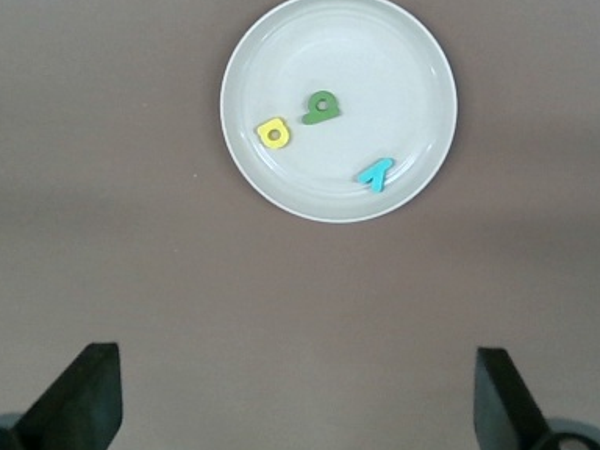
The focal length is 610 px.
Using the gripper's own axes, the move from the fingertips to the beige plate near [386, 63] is 5 centimeters right, 8 centimeters up and 36 centimeters forward.
